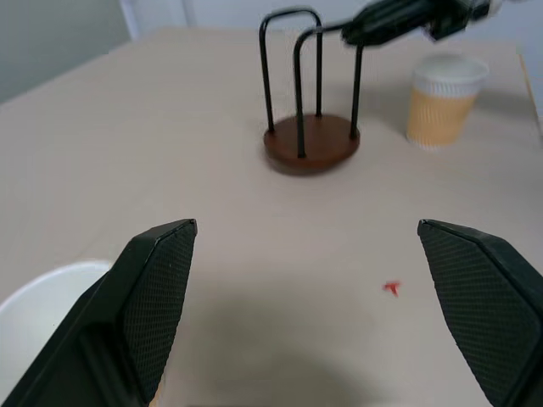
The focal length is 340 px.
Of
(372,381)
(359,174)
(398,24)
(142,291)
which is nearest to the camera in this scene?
(142,291)

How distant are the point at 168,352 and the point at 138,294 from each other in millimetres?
23

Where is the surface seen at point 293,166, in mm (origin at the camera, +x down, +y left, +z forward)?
(-39, -22, 345)

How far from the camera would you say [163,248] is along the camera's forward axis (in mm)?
76

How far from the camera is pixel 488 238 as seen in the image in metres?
0.08

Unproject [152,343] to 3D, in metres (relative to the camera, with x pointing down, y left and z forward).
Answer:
(0.029, 0.025, 0.070)

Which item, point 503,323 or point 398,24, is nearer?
point 503,323

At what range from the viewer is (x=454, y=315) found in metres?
0.08

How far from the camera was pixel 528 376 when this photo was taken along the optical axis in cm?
6.1

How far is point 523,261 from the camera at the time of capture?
0.07 m

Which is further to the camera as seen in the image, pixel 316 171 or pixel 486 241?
pixel 316 171

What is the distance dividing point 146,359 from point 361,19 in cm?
29.3

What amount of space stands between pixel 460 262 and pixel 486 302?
1.3cm

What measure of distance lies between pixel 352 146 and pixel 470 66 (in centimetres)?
13.4

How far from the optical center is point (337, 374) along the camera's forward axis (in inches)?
8.10

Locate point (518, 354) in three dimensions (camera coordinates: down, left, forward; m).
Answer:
(0.028, -0.046, 0.062)

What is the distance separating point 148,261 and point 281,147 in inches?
11.88

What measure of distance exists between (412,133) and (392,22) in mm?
133

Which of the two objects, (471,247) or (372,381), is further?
(372,381)

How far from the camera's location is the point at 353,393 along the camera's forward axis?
0.641 feet

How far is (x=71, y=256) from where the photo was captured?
308 mm

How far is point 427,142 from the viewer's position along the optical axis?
0.36 metres

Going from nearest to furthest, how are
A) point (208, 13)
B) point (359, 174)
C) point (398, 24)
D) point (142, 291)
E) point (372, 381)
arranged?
point (142, 291) → point (372, 381) → point (398, 24) → point (359, 174) → point (208, 13)
